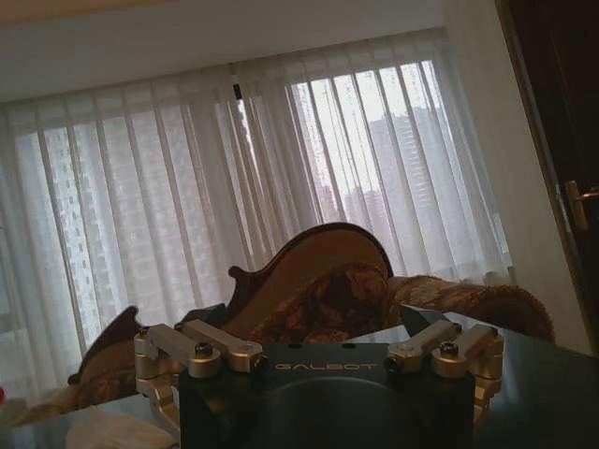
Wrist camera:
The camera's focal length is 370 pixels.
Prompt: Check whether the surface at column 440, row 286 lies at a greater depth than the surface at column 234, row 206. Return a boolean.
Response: False

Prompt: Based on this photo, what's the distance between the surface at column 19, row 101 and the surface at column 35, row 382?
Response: 6.0 feet

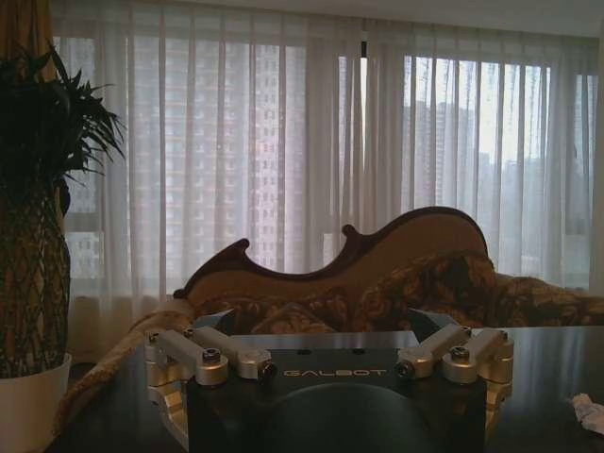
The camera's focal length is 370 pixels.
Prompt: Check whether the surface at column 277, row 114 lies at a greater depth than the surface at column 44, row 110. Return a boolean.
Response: True

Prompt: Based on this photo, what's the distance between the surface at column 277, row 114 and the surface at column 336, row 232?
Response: 2.9 feet

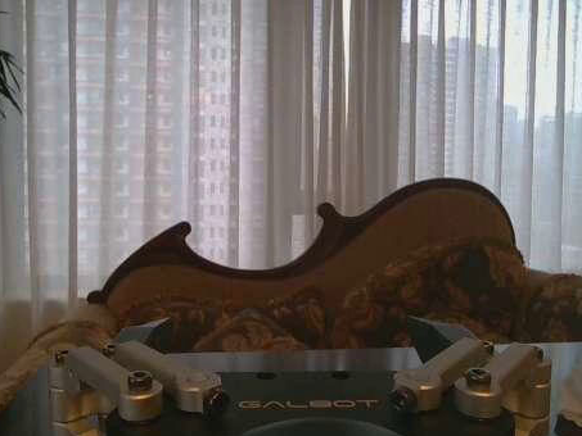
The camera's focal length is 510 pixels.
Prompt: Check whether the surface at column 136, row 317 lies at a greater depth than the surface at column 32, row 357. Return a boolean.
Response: True

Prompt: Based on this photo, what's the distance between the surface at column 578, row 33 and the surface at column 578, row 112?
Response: 1.4 feet

